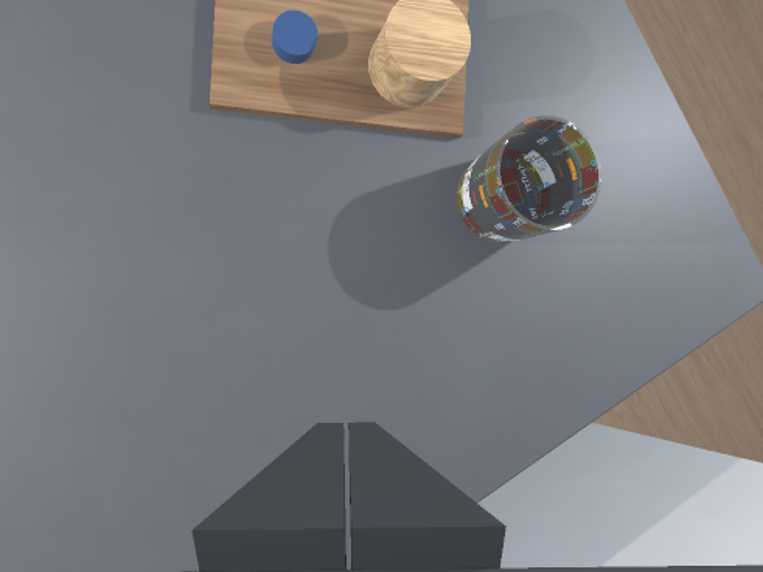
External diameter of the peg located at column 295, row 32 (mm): 29 mm
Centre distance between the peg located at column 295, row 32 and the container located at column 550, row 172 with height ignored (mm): 173 mm
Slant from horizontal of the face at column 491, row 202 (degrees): 89°
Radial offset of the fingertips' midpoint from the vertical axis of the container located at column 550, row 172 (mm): 202 mm
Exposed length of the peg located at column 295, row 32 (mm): 12 mm
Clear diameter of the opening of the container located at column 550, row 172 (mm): 64 mm
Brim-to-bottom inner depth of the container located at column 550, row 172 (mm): 61 mm
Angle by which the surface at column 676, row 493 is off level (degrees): 90°
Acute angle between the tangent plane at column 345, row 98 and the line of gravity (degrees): 90°
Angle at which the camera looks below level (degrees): 73°
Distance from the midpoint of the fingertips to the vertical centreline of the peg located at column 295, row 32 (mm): 214 mm
